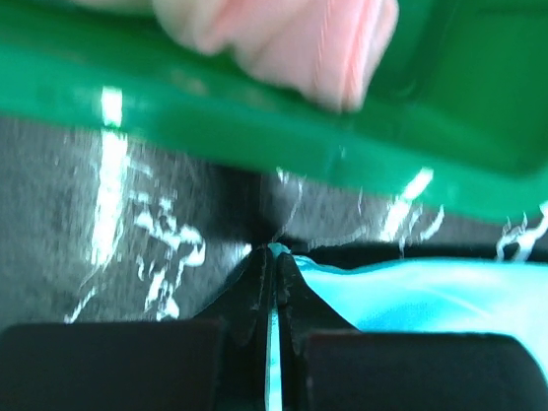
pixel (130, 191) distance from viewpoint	0.140 m
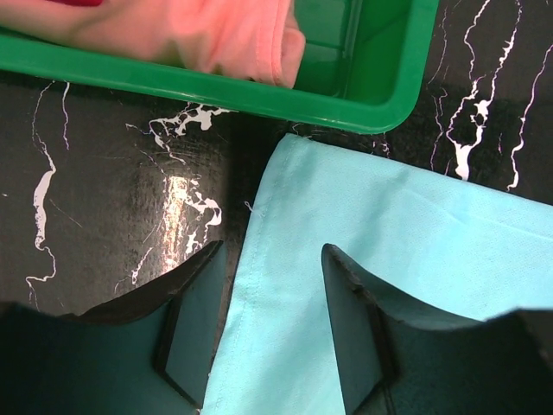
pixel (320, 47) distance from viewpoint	0.190 m
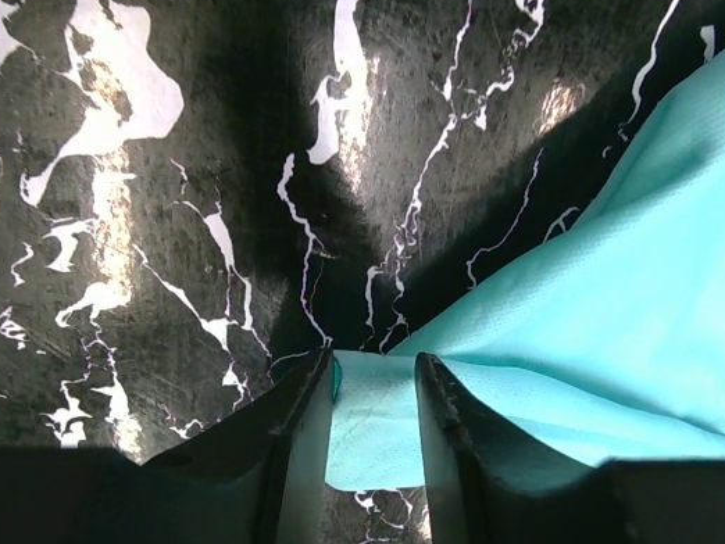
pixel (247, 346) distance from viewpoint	0.175 m
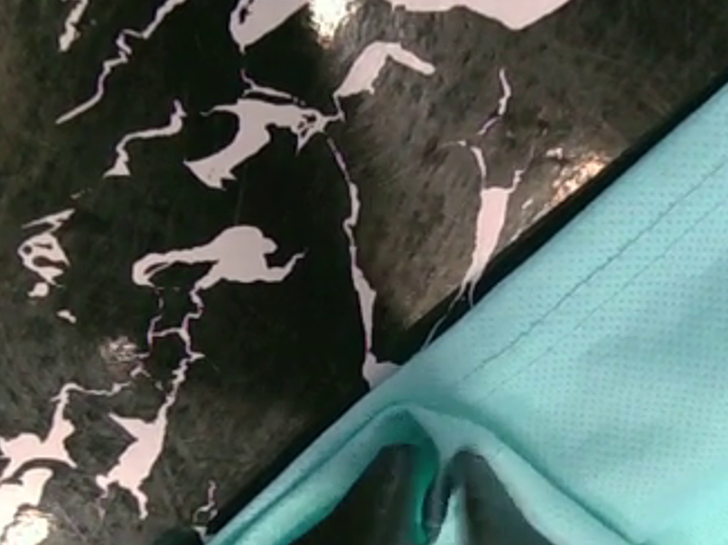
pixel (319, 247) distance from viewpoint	0.134 m
